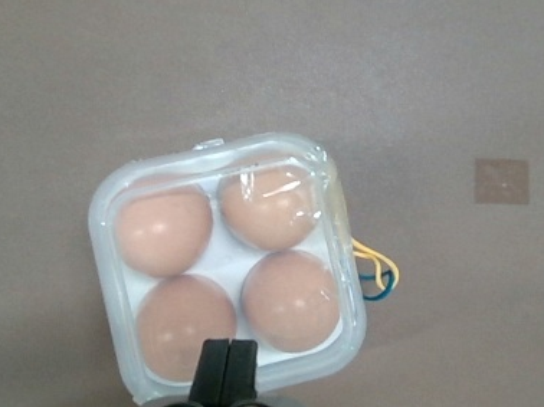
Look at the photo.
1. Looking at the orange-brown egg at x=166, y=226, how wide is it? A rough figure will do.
0.04 meters
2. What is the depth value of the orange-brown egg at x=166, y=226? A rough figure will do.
0.22 meters
